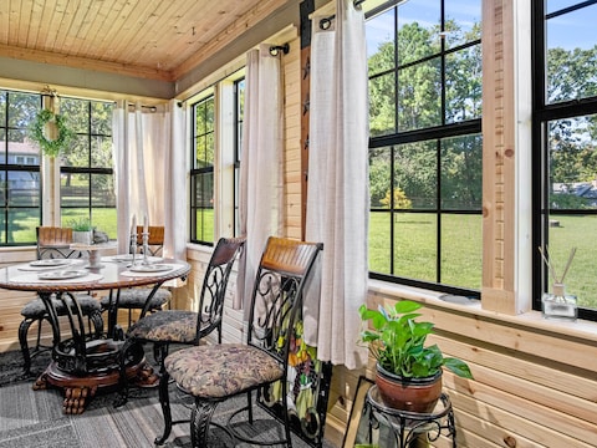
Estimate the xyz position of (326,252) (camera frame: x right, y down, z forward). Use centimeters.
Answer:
(13, 14, 212)

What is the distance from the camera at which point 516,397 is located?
1544mm

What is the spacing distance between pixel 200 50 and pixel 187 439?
3.11 metres

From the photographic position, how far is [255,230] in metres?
2.74

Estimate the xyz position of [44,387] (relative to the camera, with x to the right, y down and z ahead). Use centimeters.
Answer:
(-175, 112, 291)

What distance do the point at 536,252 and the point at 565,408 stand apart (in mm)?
527

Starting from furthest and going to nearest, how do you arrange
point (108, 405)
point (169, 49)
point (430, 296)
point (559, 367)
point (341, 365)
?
point (169, 49), point (108, 405), point (341, 365), point (430, 296), point (559, 367)

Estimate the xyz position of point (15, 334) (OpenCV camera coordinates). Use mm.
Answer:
(-2517, 979, 3748)

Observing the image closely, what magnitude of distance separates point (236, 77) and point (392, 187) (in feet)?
6.18

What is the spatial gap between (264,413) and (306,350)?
0.59 meters

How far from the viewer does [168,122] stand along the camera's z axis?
4193mm

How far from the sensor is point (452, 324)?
5.76 ft

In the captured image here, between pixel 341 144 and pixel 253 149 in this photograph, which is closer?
pixel 341 144

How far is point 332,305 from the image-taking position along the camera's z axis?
82.1 inches

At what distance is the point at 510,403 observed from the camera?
1.56 metres

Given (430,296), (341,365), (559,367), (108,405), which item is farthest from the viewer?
(108,405)

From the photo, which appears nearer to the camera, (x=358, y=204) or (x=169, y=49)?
(x=358, y=204)

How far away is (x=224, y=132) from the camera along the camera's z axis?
3.61 m

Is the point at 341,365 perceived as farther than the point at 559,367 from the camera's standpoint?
Yes

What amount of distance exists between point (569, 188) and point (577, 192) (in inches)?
1.3

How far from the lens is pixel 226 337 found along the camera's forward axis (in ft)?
11.6

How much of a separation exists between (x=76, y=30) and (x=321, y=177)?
2.53m

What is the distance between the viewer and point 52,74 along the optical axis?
12.7 feet
